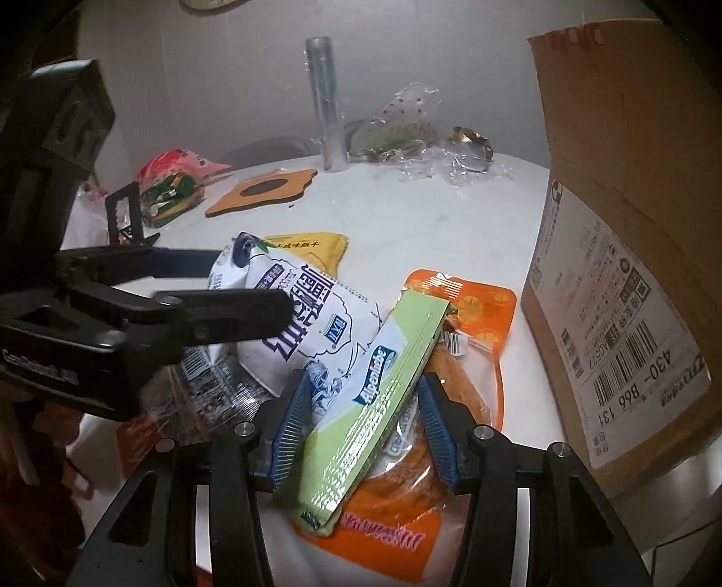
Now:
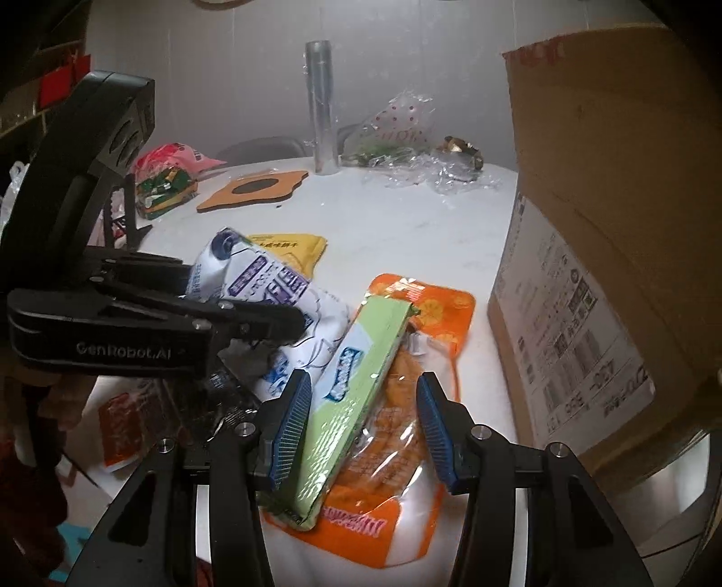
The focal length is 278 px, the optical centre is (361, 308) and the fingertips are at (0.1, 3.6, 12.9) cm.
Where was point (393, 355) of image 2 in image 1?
[428, 355]
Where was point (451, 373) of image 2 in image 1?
[493, 372]
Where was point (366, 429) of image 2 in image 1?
[403, 436]
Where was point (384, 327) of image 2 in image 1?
[419, 325]
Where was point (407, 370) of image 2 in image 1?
[447, 372]
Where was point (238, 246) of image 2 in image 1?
[256, 250]
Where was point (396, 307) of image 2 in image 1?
[433, 305]
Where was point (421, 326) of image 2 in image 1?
[460, 325]
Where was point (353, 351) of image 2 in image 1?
[386, 351]
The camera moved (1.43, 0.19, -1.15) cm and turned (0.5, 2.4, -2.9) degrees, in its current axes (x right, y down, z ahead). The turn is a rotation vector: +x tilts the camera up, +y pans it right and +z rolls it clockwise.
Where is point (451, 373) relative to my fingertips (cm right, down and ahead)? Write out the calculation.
Same point in image 1: (493, 372)
Lens distortion: too large to triangulate
Depth ~ 14.4 cm
Right of the camera ~ 4.9 cm
Down from the camera ~ 3.6 cm
Offset = (right, down, depth) - fingertips = (4.9, 3.6, 14.4) - (0.1, 3.6, 12.9) = (4.8, 0.0, 1.5) cm
Between the fingers? maybe
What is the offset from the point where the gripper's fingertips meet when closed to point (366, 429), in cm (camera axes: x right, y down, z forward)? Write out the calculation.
Same point in image 1: (403, 436)
Lens distortion: too large to triangulate
Depth ~ 12.8 cm
Right of the camera ~ 0.3 cm
Down from the camera ~ 6.0 cm
Offset = (right, down, depth) - fingertips = (0.3, 6.0, 12.8) - (0.1, 3.6, 12.9) = (0.2, 2.4, -0.1) cm
Between the fingers? no
